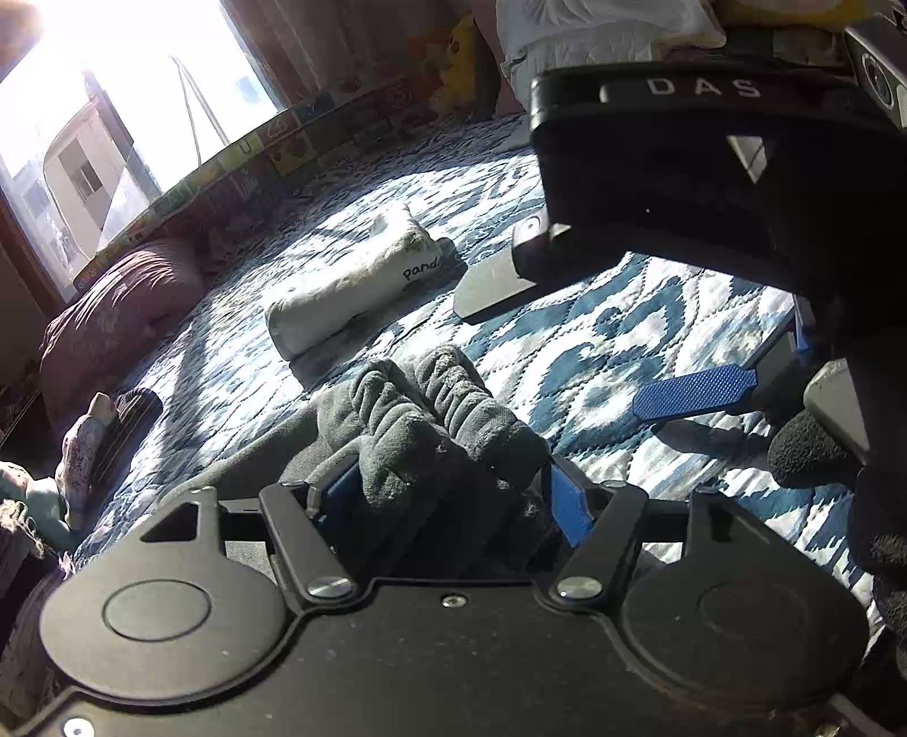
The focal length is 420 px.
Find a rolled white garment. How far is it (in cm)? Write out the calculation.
Pixel: (351, 300)
Endpoints: (268, 331), (425, 230)
Size in pixels = sqrt((425 - 268)^2 + (331 - 230)^2) = 187 px
True size ≈ 19.0 cm
Depth = focal length * true size / size in pixels = 420 * 19.0 / 187 = 42.7 cm
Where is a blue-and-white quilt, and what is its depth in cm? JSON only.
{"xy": [641, 317], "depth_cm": 24.2}
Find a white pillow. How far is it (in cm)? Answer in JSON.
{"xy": [595, 28], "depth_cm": 55.3}
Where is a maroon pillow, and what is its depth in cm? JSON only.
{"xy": [114, 317], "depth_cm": 96.3}
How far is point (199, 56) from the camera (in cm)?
116.4
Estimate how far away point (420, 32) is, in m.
1.445
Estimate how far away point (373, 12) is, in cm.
130.7
